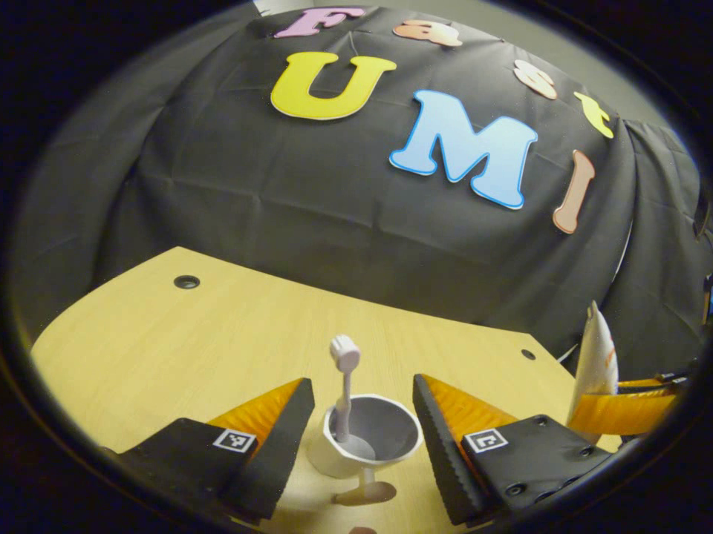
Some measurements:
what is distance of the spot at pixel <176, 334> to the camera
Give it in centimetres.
27 cm.

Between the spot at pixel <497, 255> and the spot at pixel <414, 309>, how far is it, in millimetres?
304 mm.

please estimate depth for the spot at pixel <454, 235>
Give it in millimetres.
586 mm.

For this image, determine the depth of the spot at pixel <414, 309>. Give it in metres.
0.66 m.

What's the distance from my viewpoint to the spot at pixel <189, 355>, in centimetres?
25 cm.

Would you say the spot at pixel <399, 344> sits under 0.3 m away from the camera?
No.

